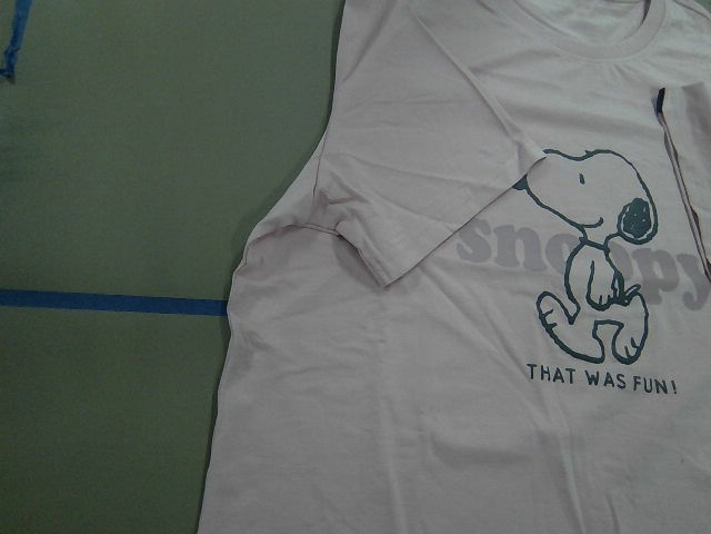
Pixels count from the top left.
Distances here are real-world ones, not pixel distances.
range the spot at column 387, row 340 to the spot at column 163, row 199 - 172 millimeters.
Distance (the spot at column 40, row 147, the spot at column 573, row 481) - 404 millimeters.
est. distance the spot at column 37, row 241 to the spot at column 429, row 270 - 249 millimeters.
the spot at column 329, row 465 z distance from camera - 305 millimeters.
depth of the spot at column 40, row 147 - 333 millimeters.
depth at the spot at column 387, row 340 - 333 millimeters.
